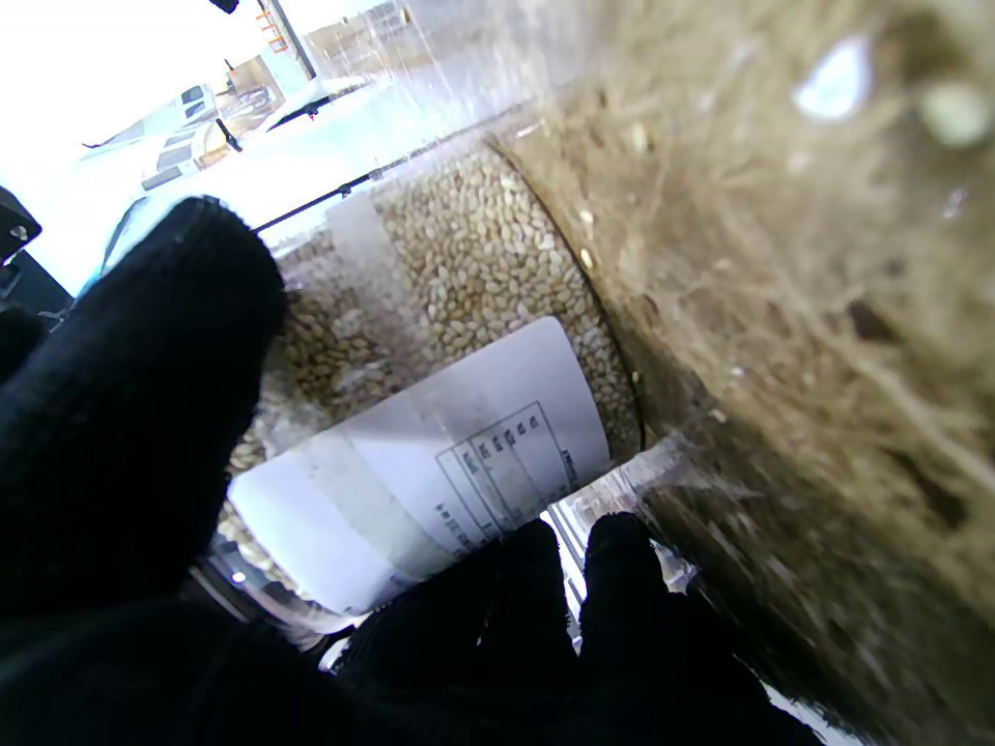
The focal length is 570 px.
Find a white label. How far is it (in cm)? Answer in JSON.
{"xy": [426, 478], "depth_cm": 9.3}
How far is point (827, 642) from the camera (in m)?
0.08
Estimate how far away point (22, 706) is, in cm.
4.3
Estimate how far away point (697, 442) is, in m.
0.09
